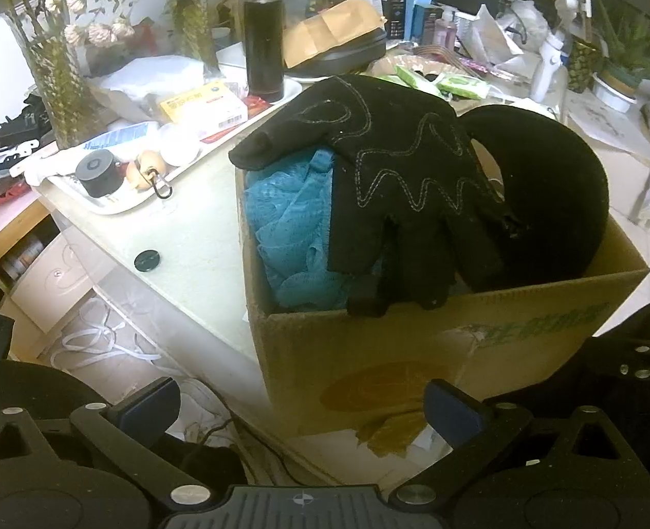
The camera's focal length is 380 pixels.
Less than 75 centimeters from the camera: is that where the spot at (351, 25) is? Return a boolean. true
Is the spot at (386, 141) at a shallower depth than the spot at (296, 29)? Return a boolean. true
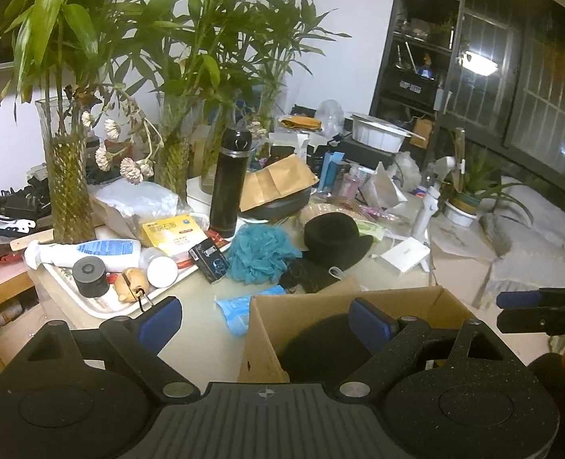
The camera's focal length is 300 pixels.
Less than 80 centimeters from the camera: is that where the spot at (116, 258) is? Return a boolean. true
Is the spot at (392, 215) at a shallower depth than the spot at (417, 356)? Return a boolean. false
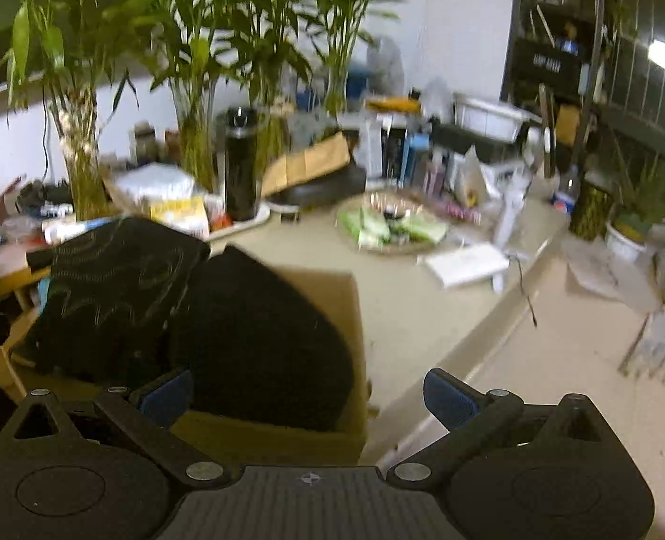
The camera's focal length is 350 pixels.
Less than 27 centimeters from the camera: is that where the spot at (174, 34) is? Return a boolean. false
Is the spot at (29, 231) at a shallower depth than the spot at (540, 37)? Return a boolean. true
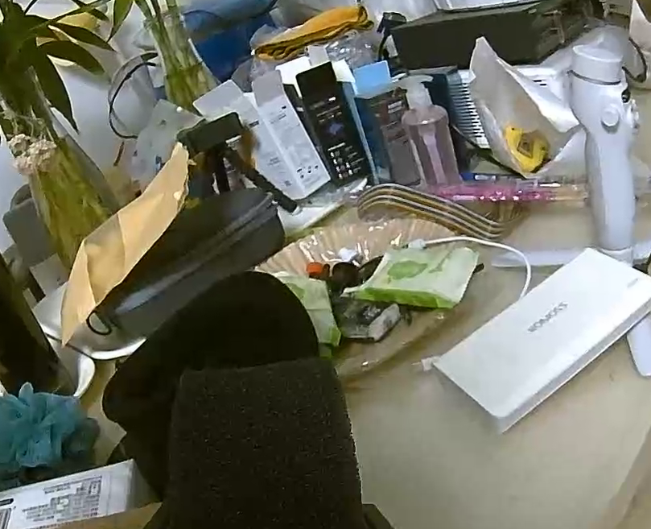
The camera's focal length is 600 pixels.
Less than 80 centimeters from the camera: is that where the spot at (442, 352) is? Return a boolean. true
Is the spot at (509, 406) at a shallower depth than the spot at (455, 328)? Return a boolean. true
